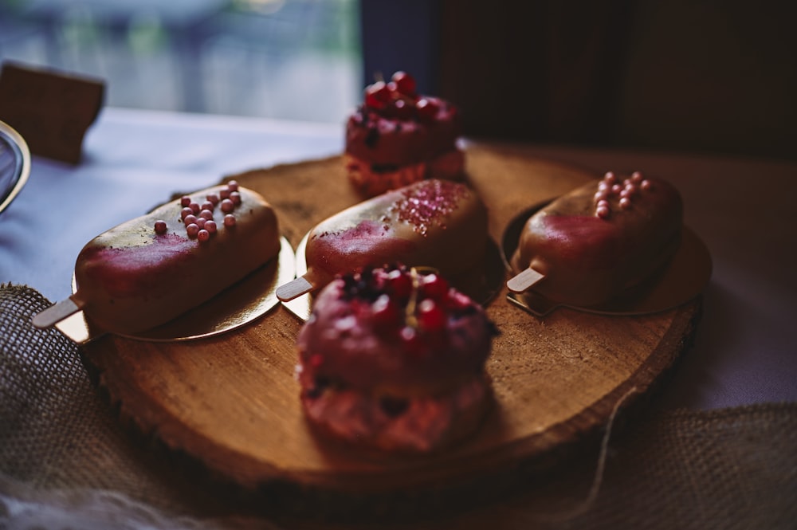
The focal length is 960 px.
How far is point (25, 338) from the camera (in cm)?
33.5
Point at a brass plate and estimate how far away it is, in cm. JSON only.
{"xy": [209, 312], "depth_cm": 35.0}
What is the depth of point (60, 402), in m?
0.324
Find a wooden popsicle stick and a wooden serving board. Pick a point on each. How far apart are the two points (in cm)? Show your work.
Wooden popsicle stick: at (57, 312), depth: about 32.4 cm
Wooden serving board: at (263, 388), depth: about 31.9 cm
Gap across the image: about 7.4 cm
Depth gap = 32.4 - 31.9 = 0.5 cm
Distance = sqrt(gap across the image^2 + depth gap^2) = sqrt(7.4^2 + 0.5^2) = 7.4 cm
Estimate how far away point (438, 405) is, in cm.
28.9
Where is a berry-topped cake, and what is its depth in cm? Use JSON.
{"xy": [395, 361], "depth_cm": 28.3}
